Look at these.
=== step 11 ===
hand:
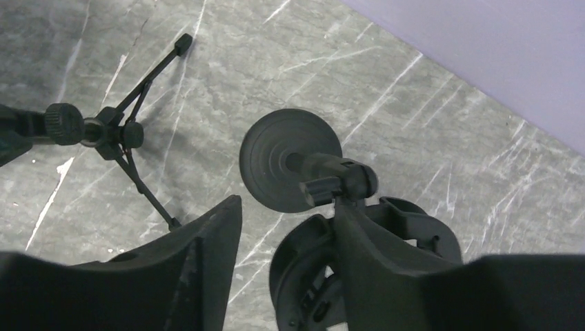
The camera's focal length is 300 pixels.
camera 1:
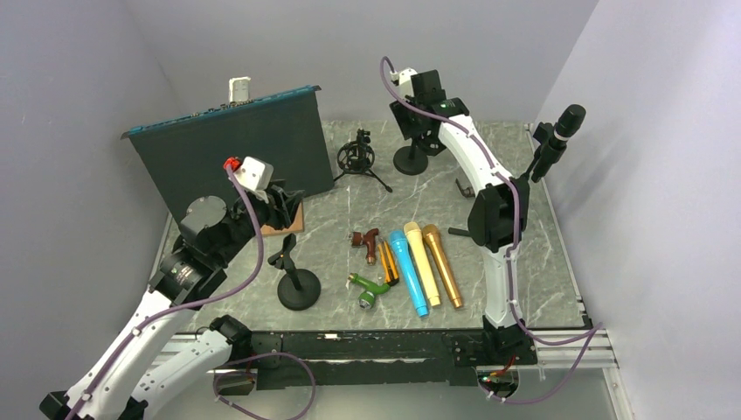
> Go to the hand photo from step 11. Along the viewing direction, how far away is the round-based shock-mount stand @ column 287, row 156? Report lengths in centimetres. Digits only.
30.6
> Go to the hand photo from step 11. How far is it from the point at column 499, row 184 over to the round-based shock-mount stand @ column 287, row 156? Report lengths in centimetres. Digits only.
27.3
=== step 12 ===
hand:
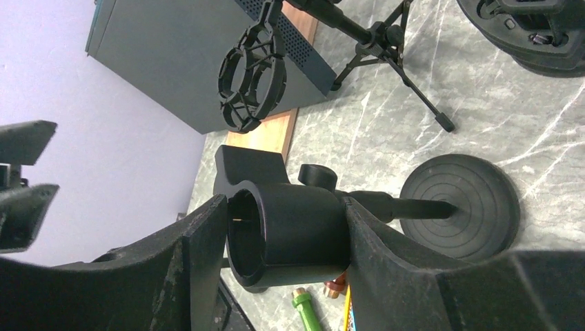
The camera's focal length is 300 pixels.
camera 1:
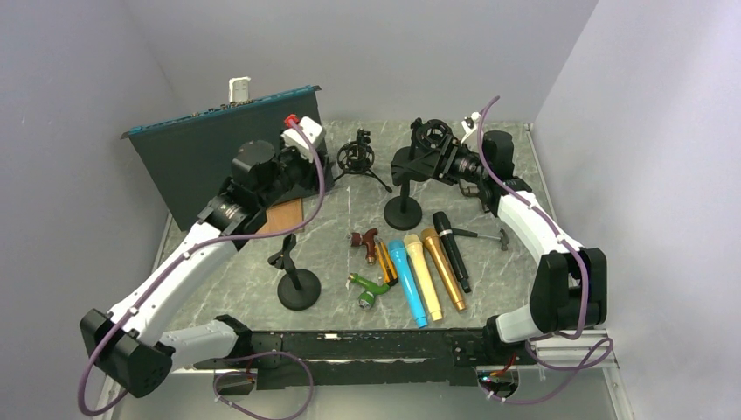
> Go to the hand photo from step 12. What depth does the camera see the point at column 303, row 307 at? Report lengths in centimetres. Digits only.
40.7
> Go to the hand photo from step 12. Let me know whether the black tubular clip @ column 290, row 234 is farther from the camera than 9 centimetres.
Yes.
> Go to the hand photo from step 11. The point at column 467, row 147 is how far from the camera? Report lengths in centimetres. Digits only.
36.0
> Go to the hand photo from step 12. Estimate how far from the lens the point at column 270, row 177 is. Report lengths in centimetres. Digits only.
17.2
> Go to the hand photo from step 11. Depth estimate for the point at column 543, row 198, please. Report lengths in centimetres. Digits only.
38.4
